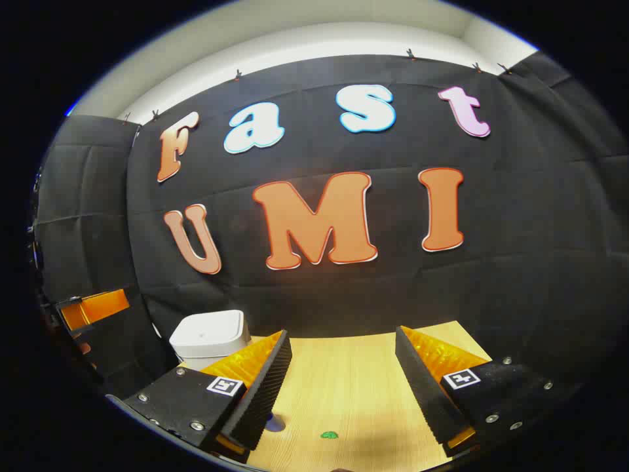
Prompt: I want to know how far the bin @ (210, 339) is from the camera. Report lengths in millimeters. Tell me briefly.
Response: Estimated at 400 mm.

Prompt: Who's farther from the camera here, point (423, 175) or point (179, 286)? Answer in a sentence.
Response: I think point (179, 286).

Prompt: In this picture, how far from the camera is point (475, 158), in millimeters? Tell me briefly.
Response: Close to 575 mm.

